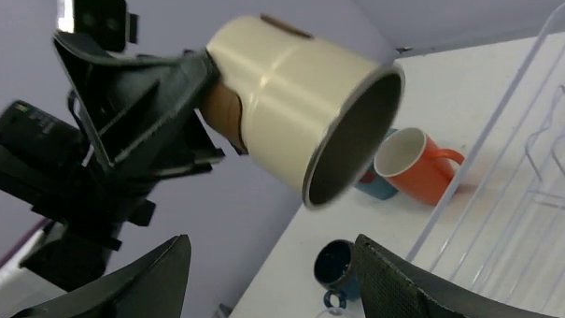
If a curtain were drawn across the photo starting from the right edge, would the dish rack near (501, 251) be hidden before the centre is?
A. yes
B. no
A

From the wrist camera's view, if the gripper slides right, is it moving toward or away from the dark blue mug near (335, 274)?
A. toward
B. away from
A

